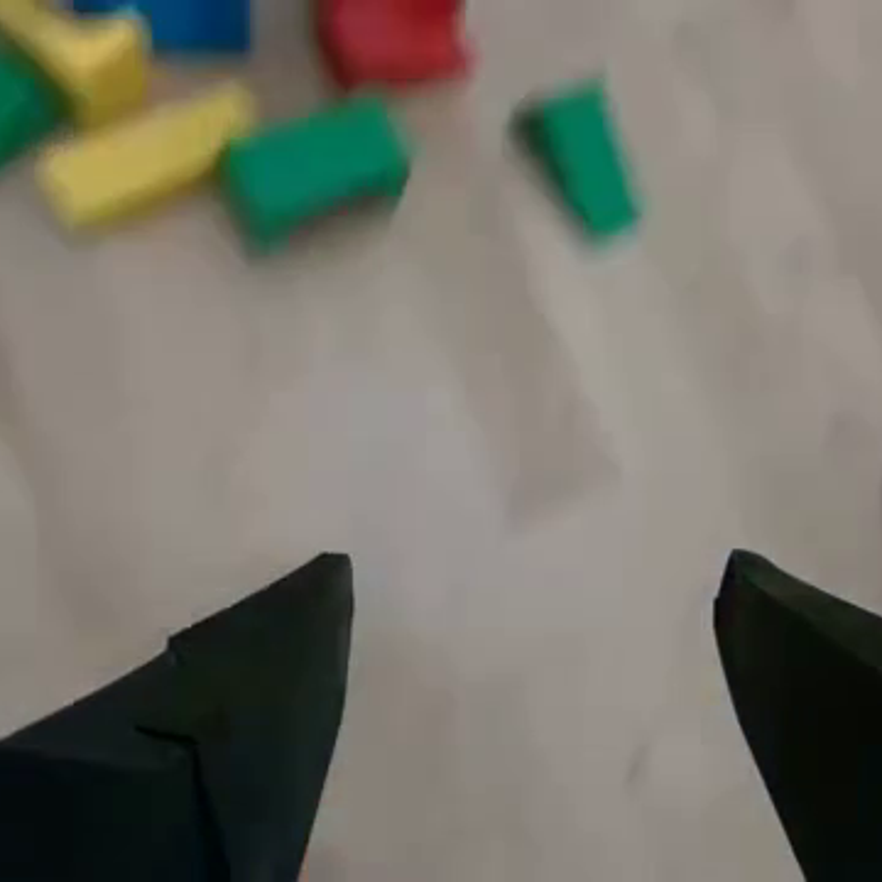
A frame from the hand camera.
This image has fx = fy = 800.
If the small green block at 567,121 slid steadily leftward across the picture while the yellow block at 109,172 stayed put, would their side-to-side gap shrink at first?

Yes

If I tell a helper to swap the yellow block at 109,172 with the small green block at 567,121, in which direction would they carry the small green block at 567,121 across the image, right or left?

Left

